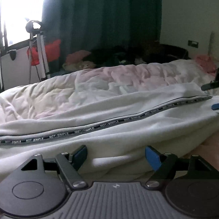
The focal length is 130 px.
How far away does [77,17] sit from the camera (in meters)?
1.20

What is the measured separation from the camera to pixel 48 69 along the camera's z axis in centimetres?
107.0

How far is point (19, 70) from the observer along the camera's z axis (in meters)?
1.25

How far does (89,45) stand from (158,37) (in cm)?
120.4

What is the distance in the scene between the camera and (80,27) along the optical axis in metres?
1.29

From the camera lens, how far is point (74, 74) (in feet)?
1.86

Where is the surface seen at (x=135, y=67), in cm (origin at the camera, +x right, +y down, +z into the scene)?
(13.8, -22.6, 65.1)

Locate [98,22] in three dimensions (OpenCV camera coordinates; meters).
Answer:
(-0.156, -1.106, 1.329)

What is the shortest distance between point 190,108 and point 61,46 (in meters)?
1.48

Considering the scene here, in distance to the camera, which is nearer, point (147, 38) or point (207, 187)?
point (207, 187)

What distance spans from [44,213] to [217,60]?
159.9 centimetres

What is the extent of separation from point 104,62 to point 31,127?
1148mm

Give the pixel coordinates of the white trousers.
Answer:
[115,135]

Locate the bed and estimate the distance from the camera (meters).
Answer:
(65, 94), 0.439 meters

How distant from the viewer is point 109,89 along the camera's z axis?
475 mm

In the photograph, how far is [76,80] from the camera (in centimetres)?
52.5

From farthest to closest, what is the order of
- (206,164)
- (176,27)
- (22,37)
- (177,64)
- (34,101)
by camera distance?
(176,27) > (22,37) > (177,64) > (34,101) > (206,164)

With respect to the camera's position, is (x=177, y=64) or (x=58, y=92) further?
(x=177, y=64)

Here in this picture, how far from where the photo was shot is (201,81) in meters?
0.58
